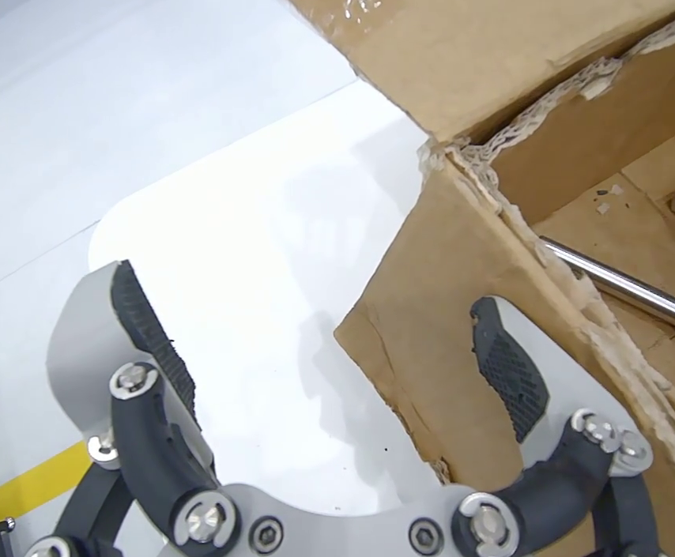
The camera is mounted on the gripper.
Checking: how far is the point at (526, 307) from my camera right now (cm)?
11 cm or so.
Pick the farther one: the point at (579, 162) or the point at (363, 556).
That would be the point at (579, 162).
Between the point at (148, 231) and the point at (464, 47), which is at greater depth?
The point at (148, 231), I'd say.
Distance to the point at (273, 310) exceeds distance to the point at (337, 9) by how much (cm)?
About 13 cm further away.
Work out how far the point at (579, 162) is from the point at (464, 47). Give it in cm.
11 cm or so.
